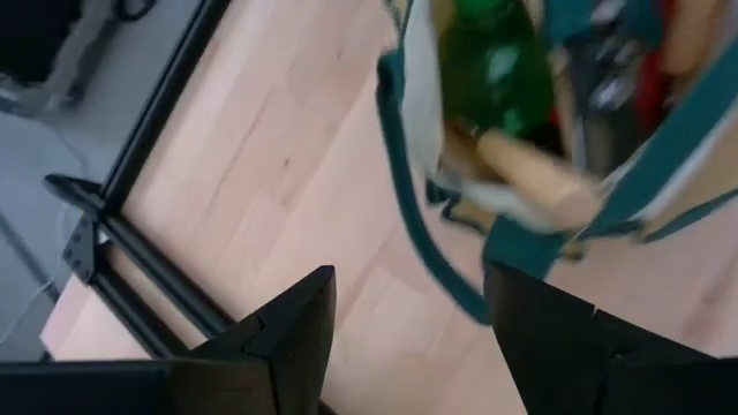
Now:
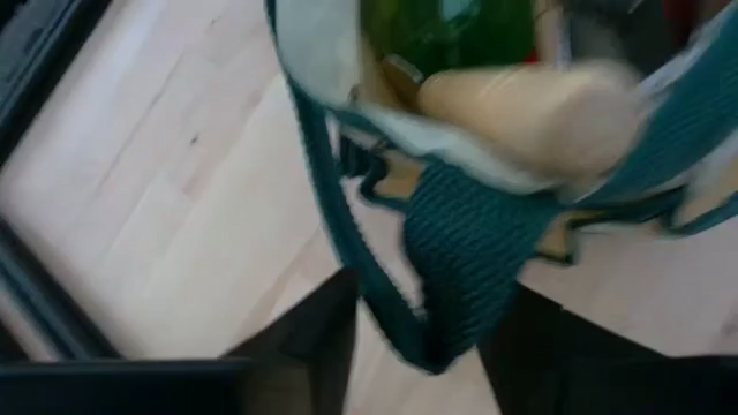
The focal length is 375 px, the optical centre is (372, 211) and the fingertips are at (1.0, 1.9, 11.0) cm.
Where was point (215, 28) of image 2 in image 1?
[294, 70]
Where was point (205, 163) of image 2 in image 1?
[298, 180]
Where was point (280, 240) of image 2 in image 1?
[364, 240]
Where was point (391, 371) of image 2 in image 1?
[457, 334]
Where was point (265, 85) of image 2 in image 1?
[343, 116]
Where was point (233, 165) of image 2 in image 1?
[321, 181]
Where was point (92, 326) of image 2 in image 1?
[220, 308]
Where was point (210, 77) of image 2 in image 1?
[295, 111]
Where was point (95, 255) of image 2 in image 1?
[215, 255]
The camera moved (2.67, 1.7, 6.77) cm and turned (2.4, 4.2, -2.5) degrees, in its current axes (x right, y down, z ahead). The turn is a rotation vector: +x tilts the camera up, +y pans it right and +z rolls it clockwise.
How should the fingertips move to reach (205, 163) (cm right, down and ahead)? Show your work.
In image 1: (298, 180)
Lens distortion: small
Corrected for the turn = (298, 180) rotated by (-2.4, -4.2, 2.5) degrees = (270, 192)
Shift in x = 270 - 205 = 65 px
Pixels from centre = 270 - 372 = -102 px
Depth = (focal length * move right - pixels from centre * move ahead) / shift = (375 * 2.67 - (-102) * 6.77) / 65 = (1001.25 - (-690.54)) / 65 = 1691.79 / 65 = 26.0 cm
Right of the camera = (x - centre x) * depth / focal length = (205 - 372) * 26.0 / 375 = -11.6 cm
Down from the camera = (y - centre y) * depth / focal length = (163 - 211) * 26.0 / 375 = -3.3 cm
Offset = (right, down, depth) - fingertips = (-11.6, -3.3, 26.0) - (1.0, 1.9, 11.0) = (-12.6, -5.2, 15.0) cm
Would closing now pinch that exact spot? no
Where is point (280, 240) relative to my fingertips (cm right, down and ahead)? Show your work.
In image 1: (364, 240)
Lens distortion: small
Corrected for the turn = (364, 240) rotated by (-2.4, -4.2, 2.5) degrees = (335, 255)
Shift in x = 335 - 280 = 55 px
Pixels from centre = 335 - 372 = -37 px
Depth = (focal length * move right - pixels from centre * move ahead) / shift = (375 * 2.67 - (-37) * 6.77) / 55 = (1001.25 - (-250.49)) / 55 = 1251.74 / 55 = 22.8 cm
Right of the camera = (x - centre x) * depth / focal length = (280 - 372) * 22.8 / 375 = -5.6 cm
Down from the camera = (y - centre y) * depth / focal length = (240 - 211) * 22.8 / 375 = 1.8 cm
Offset = (right, down, depth) - fingertips = (-5.6, 1.8, 22.8) - (1.0, 1.9, 11.0) = (-6.6, -0.1, 11.8) cm
Would closing now pinch that exact spot? no
